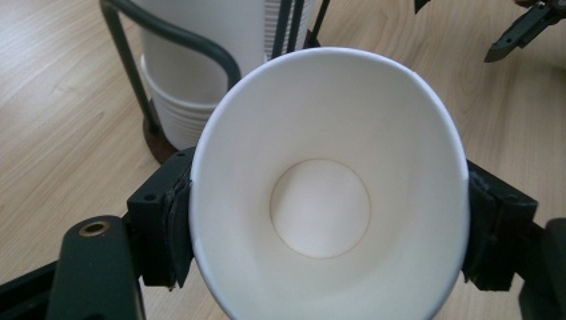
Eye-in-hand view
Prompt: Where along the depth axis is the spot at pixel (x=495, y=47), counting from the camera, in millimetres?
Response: 209 mm

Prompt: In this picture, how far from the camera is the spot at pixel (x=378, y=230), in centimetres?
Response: 10 cm

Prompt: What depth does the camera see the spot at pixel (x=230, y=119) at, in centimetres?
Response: 8 cm

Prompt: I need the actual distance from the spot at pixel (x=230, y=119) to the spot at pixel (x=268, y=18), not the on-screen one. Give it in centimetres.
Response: 17 cm

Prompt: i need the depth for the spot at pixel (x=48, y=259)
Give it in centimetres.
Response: 18 cm

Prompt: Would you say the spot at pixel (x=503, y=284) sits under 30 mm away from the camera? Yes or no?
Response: No

